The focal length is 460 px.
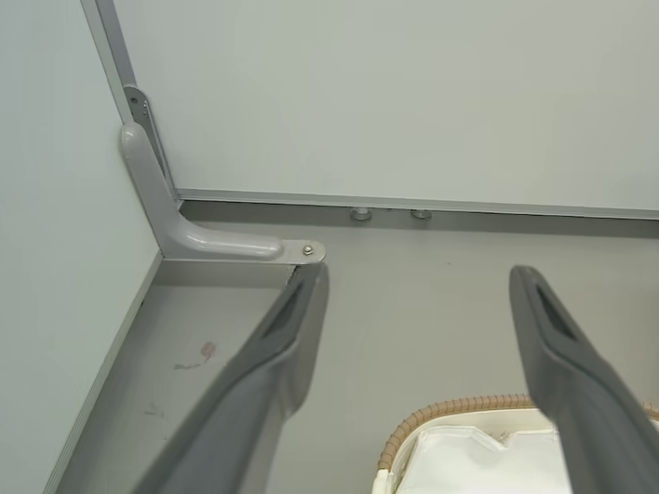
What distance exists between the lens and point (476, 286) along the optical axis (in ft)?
2.220

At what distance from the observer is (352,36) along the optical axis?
55.0 cm

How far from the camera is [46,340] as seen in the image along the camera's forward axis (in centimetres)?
41.4

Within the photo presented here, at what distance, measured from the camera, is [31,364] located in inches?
15.58

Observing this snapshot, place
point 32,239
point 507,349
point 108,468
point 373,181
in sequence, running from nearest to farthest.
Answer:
point 32,239
point 108,468
point 507,349
point 373,181

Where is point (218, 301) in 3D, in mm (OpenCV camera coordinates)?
(-151, 77, 670)

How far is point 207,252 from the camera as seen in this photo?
2.022 feet

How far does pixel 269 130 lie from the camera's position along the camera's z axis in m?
0.646

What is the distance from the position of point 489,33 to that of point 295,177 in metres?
0.331

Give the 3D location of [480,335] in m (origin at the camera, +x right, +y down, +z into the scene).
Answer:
(0.211, 0.123, 0.609)

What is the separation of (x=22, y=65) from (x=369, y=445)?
1.546ft

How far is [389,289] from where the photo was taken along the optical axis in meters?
0.677

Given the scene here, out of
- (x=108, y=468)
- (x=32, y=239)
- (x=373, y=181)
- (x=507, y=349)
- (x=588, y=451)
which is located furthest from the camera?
(x=373, y=181)

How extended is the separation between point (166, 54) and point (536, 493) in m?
0.637

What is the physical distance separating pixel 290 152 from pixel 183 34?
0.625 feet

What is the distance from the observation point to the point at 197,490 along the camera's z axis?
0.205ft

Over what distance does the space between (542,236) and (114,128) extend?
25.55 inches

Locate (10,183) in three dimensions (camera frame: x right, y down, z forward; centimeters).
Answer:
(-23.0, -4.6, 36.8)

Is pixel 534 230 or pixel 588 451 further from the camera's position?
pixel 534 230

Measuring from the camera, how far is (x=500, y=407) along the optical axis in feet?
1.267

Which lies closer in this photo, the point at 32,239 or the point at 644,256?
the point at 32,239

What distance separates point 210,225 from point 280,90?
27.7 cm
